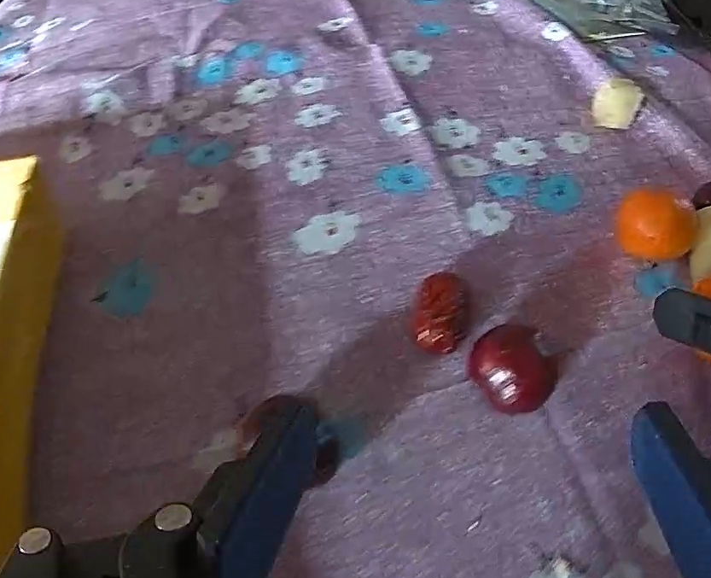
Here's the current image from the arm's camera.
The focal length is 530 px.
Checking: how far is the spot at pixel (494, 464) from my camera right now?
Along the camera's viewing axis, the spot at pixel (494, 464) is 15.5 cm out.
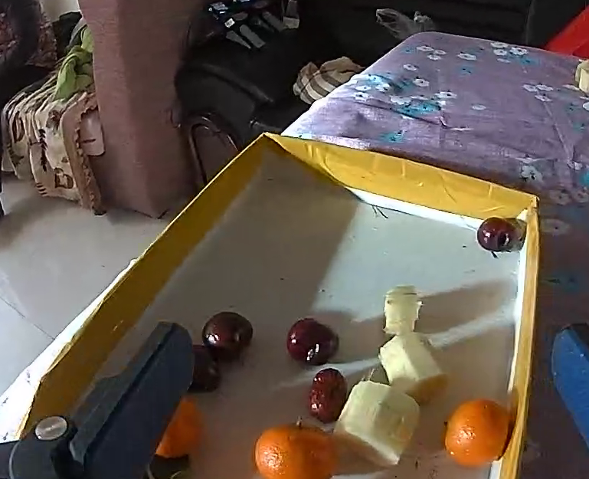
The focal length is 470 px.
Checking: how far is the spot at pixel (214, 22) from my camera right now?
Along the camera's viewing axis, the spot at pixel (214, 22) is 130.0 cm out.
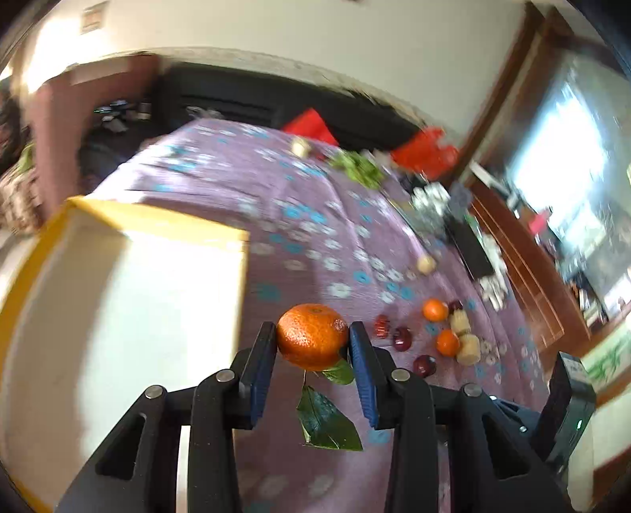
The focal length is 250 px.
Checking: how far is the spot at pixel (144, 125) from my camera right now?
Along the camera's viewing axis, the spot at pixel (144, 125) is 93.1 cm out.
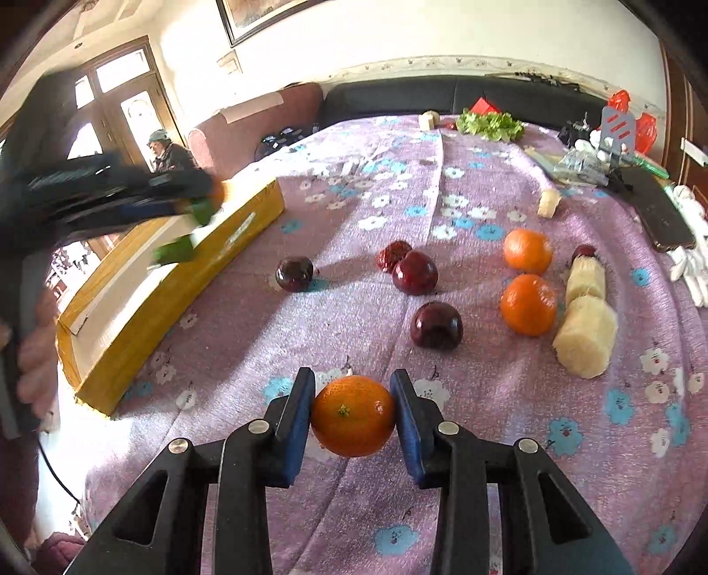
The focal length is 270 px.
Checking: how far is the spot at pixel (578, 339) from my camera right now?
Along the camera's viewing axis, the spot at pixel (578, 339) is 9.9 cm out.
